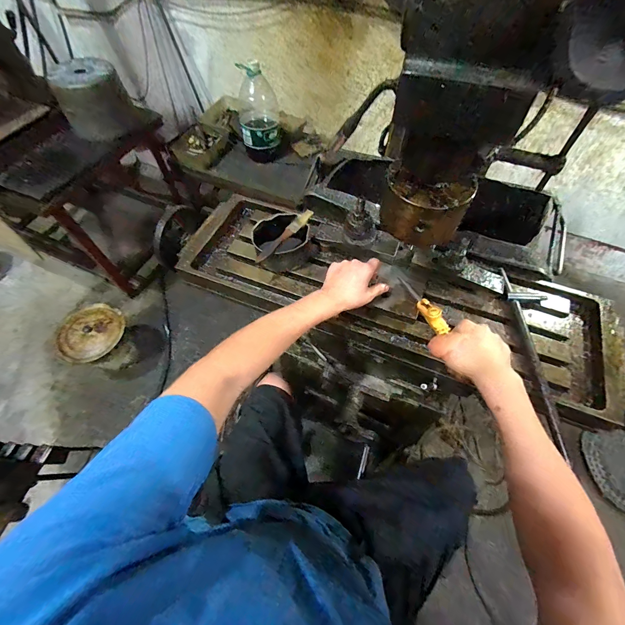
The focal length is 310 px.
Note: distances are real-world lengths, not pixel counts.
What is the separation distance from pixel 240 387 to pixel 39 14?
2.65 m

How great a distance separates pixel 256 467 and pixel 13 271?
190.9cm

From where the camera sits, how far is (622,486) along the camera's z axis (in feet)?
4.31

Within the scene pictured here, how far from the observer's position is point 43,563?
16.7 cm

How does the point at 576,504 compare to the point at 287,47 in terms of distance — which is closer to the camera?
the point at 576,504

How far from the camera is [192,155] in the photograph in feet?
4.84

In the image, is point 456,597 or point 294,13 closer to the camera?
point 456,597

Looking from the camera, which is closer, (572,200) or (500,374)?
(500,374)

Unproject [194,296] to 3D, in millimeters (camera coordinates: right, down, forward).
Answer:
(-571, -79, 1507)

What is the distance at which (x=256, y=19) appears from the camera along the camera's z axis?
1438mm

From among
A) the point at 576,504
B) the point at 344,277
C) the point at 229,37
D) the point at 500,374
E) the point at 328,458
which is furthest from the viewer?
the point at 229,37

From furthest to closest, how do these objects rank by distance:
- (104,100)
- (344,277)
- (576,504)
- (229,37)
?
(229,37)
(104,100)
(344,277)
(576,504)

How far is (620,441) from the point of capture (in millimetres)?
1347

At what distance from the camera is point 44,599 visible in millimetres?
155

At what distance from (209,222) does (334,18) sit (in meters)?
1.25

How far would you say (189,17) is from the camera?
1.57m

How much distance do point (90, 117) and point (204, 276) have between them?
1139mm

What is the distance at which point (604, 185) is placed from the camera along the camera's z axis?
53.32 inches

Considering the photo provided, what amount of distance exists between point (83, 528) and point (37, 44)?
106.73 inches

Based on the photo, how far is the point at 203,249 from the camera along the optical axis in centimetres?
65.5

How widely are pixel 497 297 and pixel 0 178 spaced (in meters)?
1.68

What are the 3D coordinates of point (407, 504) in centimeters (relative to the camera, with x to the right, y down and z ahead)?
(16.8, 33.9, 55.3)

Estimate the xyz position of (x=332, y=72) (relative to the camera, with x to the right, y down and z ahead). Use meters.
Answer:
(0.093, -1.137, 1.479)
